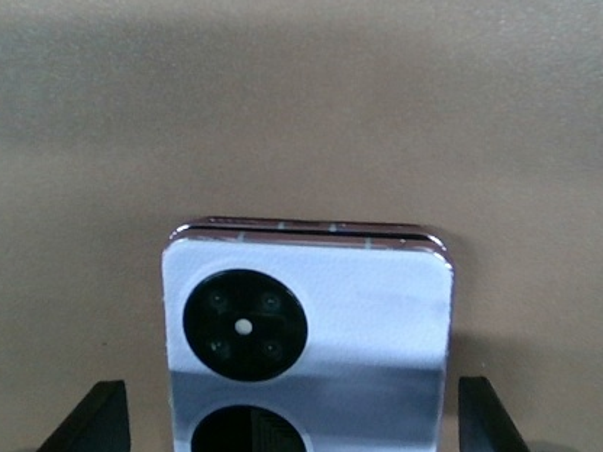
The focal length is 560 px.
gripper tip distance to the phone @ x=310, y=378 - 0.017 m
